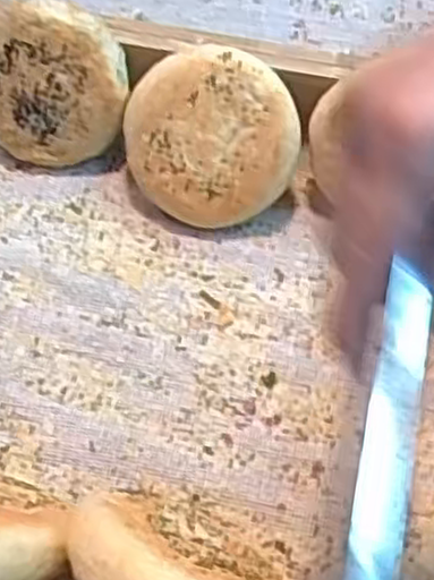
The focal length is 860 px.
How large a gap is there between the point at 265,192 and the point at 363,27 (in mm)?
235

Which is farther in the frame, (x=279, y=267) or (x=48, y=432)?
(x=279, y=267)

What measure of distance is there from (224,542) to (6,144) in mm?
348

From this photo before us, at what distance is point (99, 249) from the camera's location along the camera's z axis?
1.979ft

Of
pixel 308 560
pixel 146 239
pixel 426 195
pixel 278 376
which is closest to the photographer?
pixel 426 195

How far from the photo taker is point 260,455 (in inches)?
20.29

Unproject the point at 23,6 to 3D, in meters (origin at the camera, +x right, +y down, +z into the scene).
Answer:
(-0.134, -0.196, 0.585)

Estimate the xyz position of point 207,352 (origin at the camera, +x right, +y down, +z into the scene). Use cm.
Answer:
(-0.6, 4.1, 55.6)

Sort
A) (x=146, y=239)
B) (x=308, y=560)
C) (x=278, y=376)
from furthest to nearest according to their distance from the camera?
(x=146, y=239) > (x=278, y=376) > (x=308, y=560)

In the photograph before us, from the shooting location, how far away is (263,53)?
0.60 m

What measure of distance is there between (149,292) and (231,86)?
0.485 feet

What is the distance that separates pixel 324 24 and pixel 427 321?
1.675 feet

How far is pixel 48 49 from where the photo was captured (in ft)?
1.92

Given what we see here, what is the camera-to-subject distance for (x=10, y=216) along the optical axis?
623 millimetres

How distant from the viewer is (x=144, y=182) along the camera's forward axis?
1.964ft

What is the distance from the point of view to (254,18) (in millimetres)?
742

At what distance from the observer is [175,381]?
1.790ft

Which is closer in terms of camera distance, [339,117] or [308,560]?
[308,560]

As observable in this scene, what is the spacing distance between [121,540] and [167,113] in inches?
11.80

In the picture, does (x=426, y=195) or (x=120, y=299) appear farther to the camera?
(x=120, y=299)

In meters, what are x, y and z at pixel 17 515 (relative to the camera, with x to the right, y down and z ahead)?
(-0.098, 0.111, 0.419)

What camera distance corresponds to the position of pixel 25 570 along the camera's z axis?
0.40 metres

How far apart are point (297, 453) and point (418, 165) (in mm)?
297
